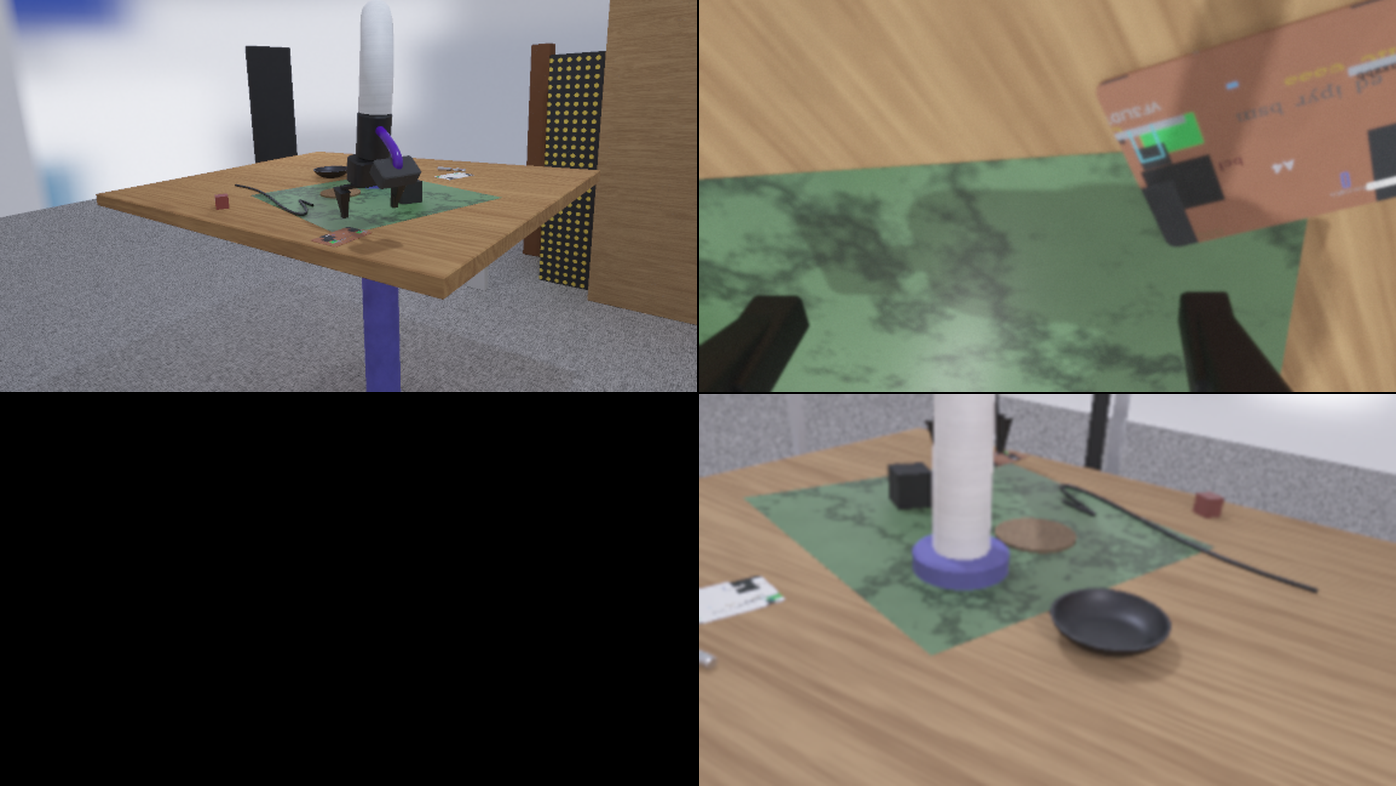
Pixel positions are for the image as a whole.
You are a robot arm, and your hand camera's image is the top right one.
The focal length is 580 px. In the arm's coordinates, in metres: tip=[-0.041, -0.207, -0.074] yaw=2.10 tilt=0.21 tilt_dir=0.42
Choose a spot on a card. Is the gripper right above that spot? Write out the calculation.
Card: at (1325, 109)
Where the gripper would land: (1006, 240)
Error right in the image ~ 0.071 m
Error up in the image ~ 0.043 m
Image right, in the arm's axes = (cos(yaw), sin(yaw)) = (cos(2.10), sin(2.10)) = (-0.505, 0.863)
Image up, in the arm's axes = (-sin(yaw), cos(yaw)) = (-0.863, -0.505)
Move = error right * image right + error up * image up = 0.071 * (-0.505, 0.863) + 0.043 * (-0.863, -0.505) = (-0.073, 0.040) m
Goal = tip + move = (-0.041, -0.207) + (-0.073, 0.040) = (-0.114, -0.167) m
Distance to move = sqrt((-0.073)**2 + 0.040**2) = 0.083 m
Lined up (within 0.02 m)? 0.083 >= 0.02, so no
